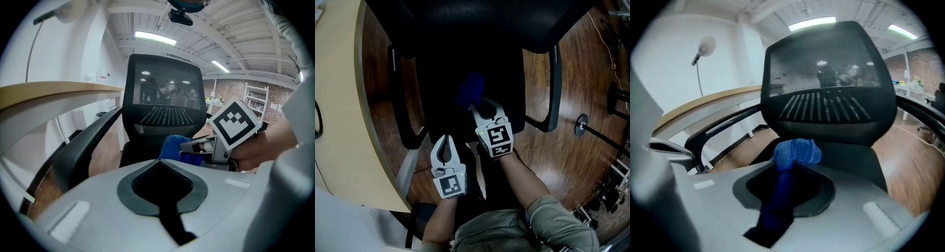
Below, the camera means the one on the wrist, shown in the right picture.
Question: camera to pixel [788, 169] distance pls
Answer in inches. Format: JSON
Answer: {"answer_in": 3.8}

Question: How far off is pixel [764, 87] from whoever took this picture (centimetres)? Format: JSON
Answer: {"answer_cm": 30.7}

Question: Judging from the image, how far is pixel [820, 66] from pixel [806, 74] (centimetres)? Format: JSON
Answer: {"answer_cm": 5.7}

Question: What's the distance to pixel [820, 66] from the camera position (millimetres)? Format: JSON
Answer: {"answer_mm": 199}

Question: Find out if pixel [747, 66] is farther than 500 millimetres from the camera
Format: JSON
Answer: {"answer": true}

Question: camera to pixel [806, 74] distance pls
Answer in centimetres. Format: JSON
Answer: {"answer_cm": 22.9}

